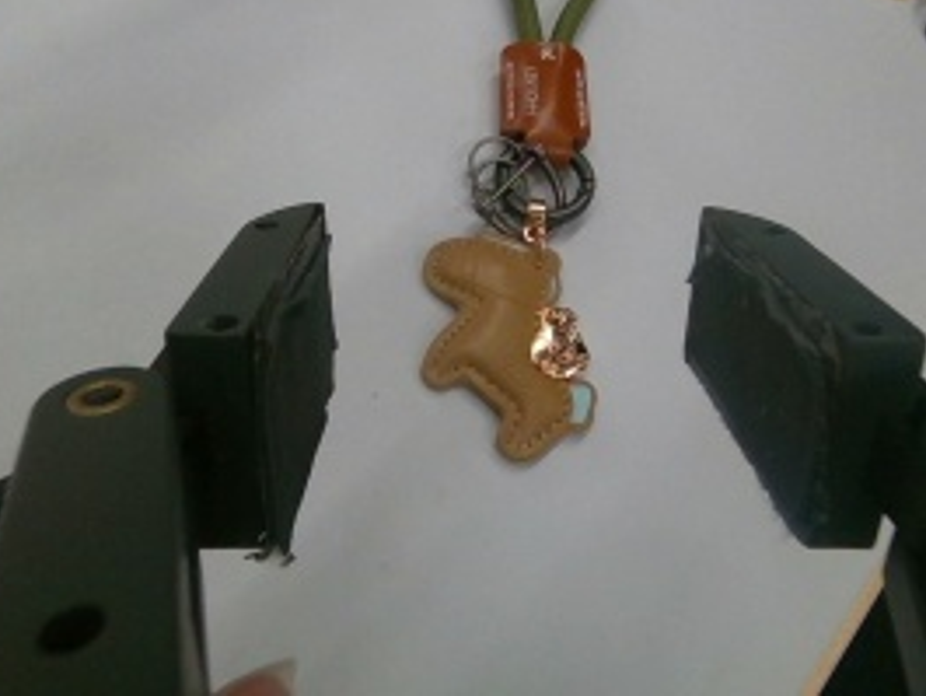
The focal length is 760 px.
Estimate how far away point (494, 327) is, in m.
0.18
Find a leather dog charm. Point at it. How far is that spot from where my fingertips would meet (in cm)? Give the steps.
Where the fingertips would meet: at (498, 244), depth ≈ 10.8 cm
Leather dog charm: at (504, 341), depth ≈ 18.3 cm
Ahead = object depth - fingertip depth = 18.3 - 10.8 = 7.5 cm
Right of the fingertips ≈ 0.5 cm
Down from the fingertips ≈ 2.0 cm
Total distance = sqrt(ahead^2 + right^2 + down^2) = sqrt(7.5^2 + 0.5^2 + 2.0^2) = 7.8 cm
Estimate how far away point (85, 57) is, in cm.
20.1
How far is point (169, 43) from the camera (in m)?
0.21
